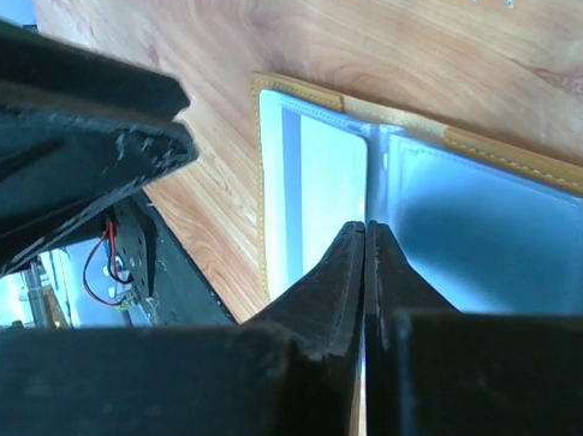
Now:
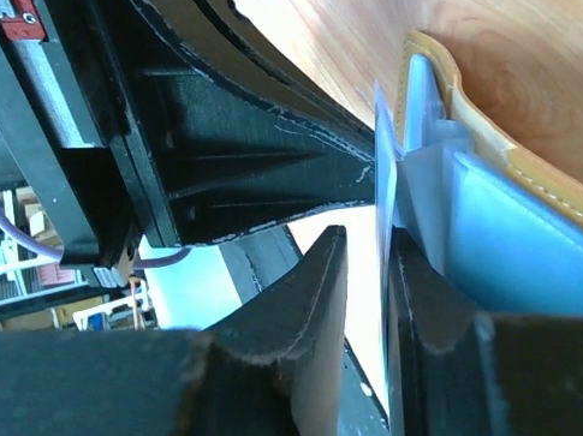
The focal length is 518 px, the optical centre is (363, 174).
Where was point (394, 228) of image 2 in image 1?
moved
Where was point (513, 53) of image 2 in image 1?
[386, 89]
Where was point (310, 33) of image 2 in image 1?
[213, 109]
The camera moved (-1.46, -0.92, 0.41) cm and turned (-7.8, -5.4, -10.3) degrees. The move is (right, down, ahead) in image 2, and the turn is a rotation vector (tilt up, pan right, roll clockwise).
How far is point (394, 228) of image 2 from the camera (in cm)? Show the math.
Same point in image 1: it moved, so can't triangulate
Depth by eye ≈ 13.3 cm
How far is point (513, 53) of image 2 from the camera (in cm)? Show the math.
Same point in image 1: (386, 89)
Lens distortion: small
With the camera's turn undone = (386, 89) rotated by (7.8, 5.4, 10.3) degrees = (459, 24)
Parallax in x = 459 - 513 = -54 px
Pixels from centre = 459 - 363 = 96 px
Depth = (focal length * move right - pixels from centre * move ahead) / parallax = (518 * (-1.46) - 96 * 0.41) / (-54) = (-756.28 - 39.36) / (-54) = -795.64 / (-54) = 14.7 cm
